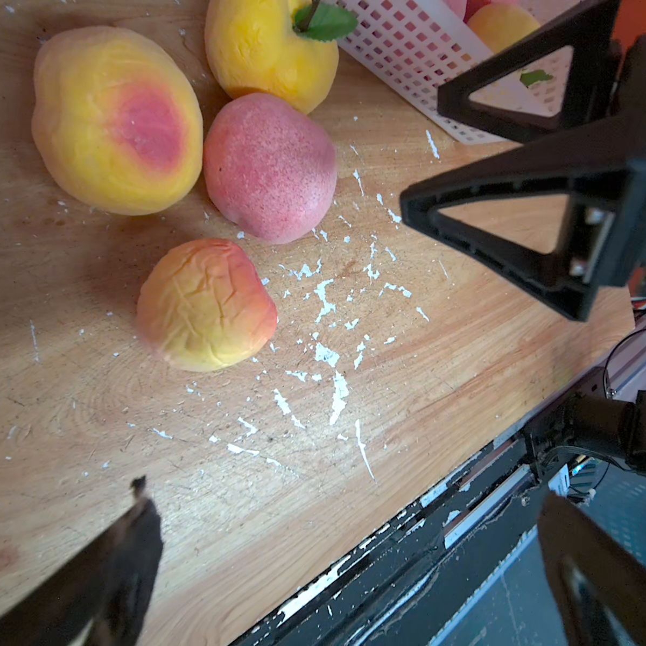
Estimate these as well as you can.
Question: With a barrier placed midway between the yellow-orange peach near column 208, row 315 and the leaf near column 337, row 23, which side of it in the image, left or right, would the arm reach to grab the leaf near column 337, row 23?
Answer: Right.

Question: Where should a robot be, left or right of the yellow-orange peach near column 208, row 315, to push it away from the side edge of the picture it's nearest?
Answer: Left.

